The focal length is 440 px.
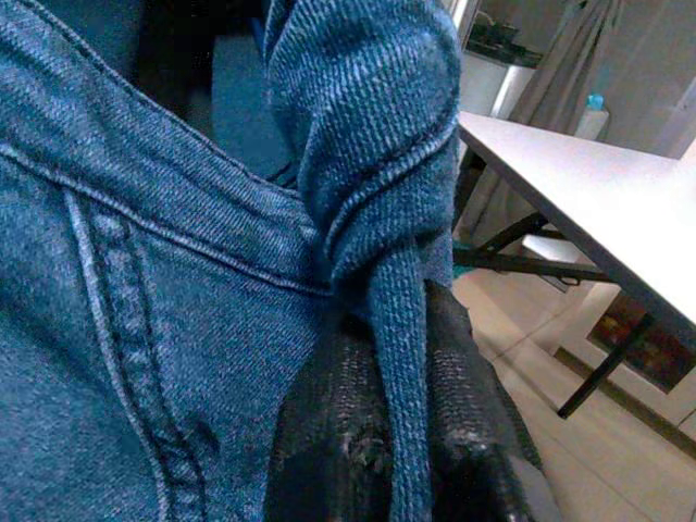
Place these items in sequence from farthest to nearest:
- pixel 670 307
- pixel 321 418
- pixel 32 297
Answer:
pixel 670 307 > pixel 32 297 > pixel 321 418

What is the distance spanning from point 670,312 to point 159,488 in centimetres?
34.4

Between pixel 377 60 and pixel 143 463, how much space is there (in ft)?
0.293

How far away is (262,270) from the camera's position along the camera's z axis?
0.323ft

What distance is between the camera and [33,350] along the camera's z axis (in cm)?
8.9

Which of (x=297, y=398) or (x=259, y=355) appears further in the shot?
(x=259, y=355)

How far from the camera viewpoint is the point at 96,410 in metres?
0.091

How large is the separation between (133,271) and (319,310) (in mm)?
40

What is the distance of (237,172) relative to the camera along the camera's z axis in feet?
0.314

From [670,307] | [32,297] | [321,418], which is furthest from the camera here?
[670,307]

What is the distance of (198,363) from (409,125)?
0.064 meters

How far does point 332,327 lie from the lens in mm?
67

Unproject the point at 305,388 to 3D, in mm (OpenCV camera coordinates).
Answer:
(-6, 19, 63)

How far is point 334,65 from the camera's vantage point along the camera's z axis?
0.216 ft

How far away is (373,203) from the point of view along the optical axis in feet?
0.212

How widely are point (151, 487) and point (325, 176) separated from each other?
0.075 meters

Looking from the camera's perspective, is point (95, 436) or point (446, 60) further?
point (95, 436)

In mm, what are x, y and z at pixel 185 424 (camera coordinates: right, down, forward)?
(-33, 34, 89)

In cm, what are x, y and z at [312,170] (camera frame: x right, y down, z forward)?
(-0.6, -1.4, 7.1)

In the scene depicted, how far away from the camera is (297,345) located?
0.100 meters

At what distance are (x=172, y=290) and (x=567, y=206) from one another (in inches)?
17.33

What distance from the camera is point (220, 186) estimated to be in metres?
0.094

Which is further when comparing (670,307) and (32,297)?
(670,307)
